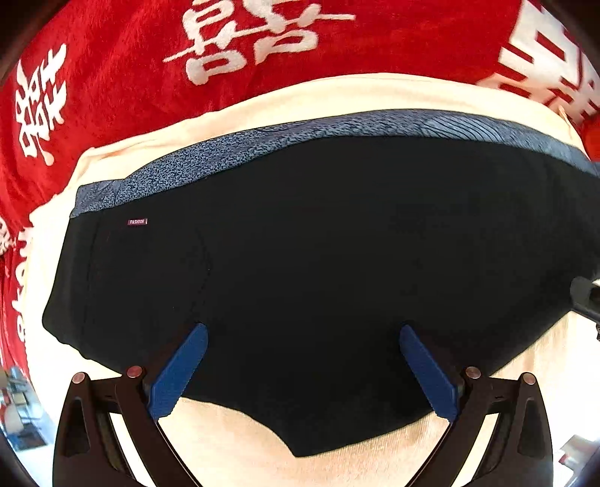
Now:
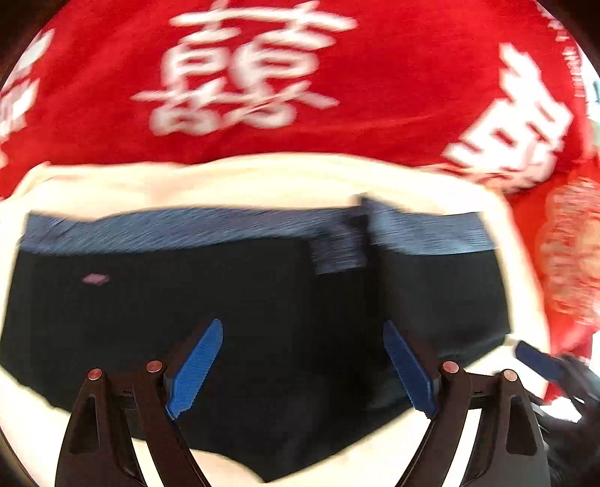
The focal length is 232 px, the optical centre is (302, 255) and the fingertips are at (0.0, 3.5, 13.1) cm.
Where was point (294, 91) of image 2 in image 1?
[309, 15]
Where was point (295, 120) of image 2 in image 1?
[323, 40]
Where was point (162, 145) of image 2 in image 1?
[201, 96]
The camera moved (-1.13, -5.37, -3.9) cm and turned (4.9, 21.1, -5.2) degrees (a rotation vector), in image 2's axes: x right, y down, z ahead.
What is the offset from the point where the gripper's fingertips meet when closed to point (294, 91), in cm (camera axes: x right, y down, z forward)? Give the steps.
In image 1: (309, 15)
Lens distortion: too large to triangulate
Estimated depth ≈ 17.0 cm
Right of the camera ≈ -0.7 cm
Down from the camera ≈ -14.7 cm
Offset = (right, down, depth) - fingertips = (-0.7, -14.7, 17.0) - (0.0, 3.5, 13.1) = (-0.7, -18.2, 3.9) cm
Between the fingers? no
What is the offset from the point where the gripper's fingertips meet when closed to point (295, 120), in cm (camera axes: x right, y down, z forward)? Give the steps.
In image 1: (323, 40)
Lens distortion: too large to triangulate
Estimated depth ≈ 20.0 cm
Right of the camera ≈ -0.6 cm
Down from the camera ≈ -13.3 cm
Offset = (right, down, depth) - fingertips = (-0.6, -13.3, 20.0) - (0.0, 3.5, 13.1) = (-0.6, -16.8, 6.9) cm
Between the fingers? no
